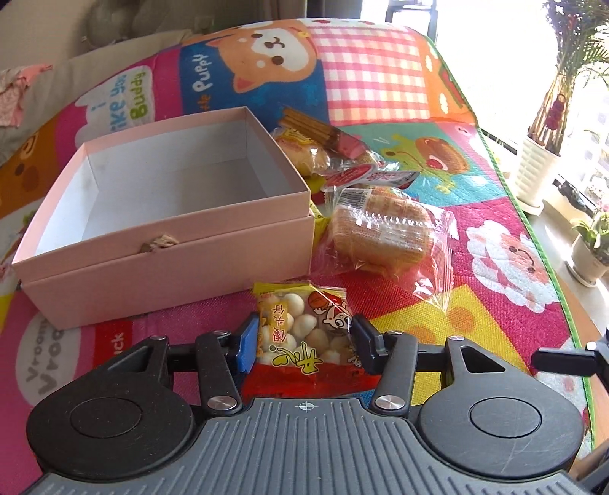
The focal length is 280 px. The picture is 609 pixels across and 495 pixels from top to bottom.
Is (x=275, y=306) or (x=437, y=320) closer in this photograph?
(x=275, y=306)

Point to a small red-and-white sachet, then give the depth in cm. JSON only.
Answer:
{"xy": [365, 177], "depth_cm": 22.2}

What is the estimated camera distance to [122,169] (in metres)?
0.26

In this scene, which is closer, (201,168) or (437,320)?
(437,320)

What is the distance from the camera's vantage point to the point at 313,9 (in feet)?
1.85

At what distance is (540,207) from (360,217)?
71.67 inches

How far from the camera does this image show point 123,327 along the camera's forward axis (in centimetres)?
15.6

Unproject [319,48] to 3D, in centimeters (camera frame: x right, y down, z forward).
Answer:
(1.9, -30.0, 34.3)

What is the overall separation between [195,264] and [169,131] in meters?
0.19

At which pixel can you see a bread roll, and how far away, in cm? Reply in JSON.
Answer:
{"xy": [304, 151], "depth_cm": 27.7}

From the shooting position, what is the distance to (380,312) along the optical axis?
0.600 feet

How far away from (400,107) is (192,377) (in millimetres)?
458

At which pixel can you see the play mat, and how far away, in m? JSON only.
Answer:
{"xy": [491, 305], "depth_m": 0.189}

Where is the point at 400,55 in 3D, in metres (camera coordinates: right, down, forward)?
(0.159, -0.332, 0.381)

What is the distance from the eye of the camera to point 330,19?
0.38 meters

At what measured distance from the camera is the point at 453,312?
184mm

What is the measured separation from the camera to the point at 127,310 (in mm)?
156

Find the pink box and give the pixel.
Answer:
[166, 213]

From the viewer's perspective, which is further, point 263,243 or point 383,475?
point 263,243

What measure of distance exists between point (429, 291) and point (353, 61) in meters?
0.36

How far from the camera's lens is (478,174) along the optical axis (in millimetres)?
343
